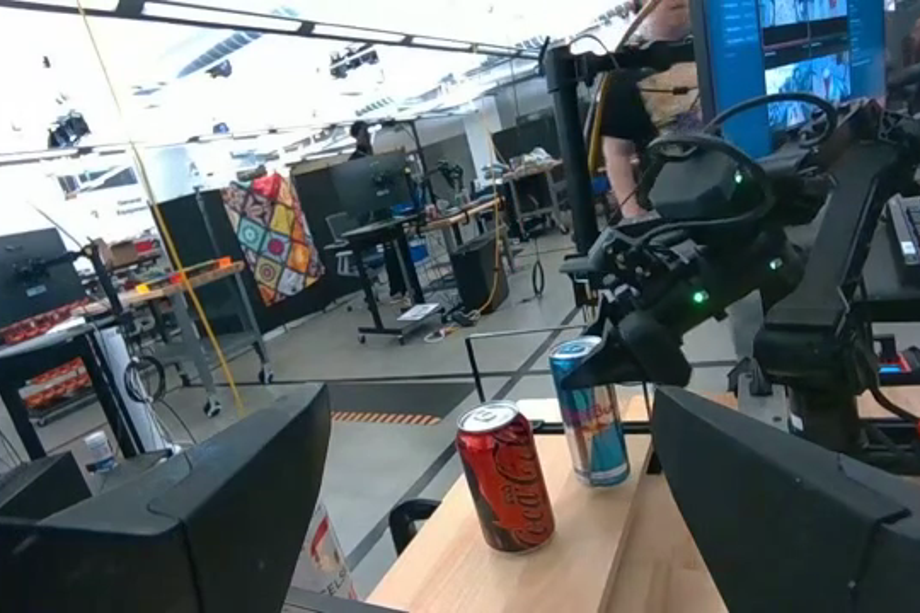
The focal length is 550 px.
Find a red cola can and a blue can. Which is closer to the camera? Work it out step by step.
Red cola can: at (503, 475), depth ≈ 45.7 cm
Blue can: at (586, 406), depth ≈ 50.9 cm
Compare the depths: 45.7 < 50.9
Answer: red cola can
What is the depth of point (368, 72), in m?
5.692
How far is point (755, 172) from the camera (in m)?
0.407
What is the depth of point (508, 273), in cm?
542.7
